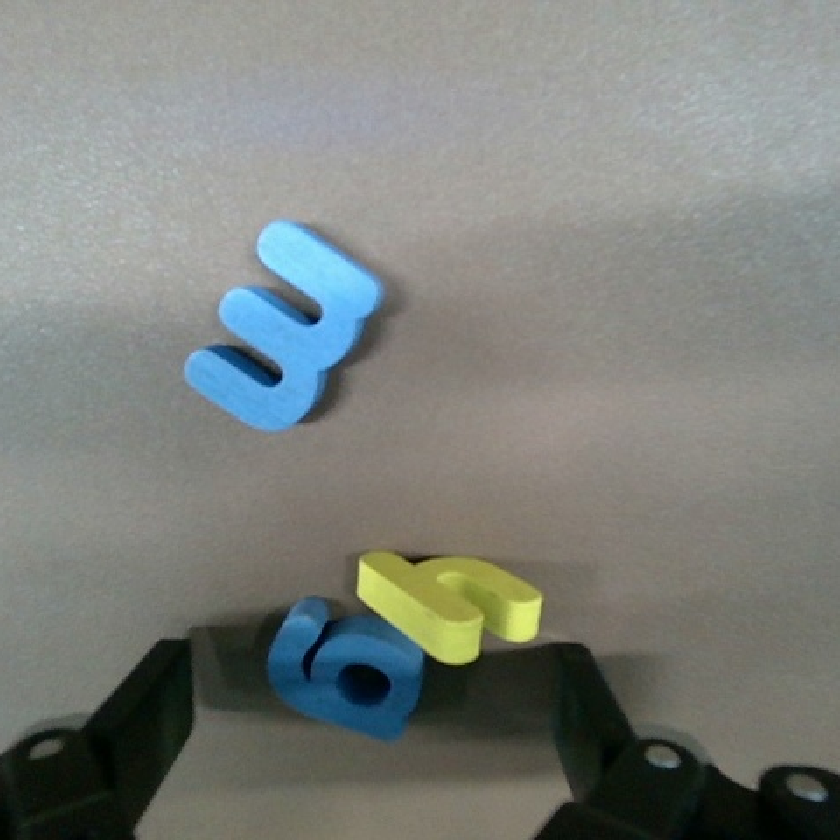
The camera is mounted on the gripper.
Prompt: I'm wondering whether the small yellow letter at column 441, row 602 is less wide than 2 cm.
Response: No.

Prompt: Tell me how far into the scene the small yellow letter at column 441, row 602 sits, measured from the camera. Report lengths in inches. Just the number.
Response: 4.8

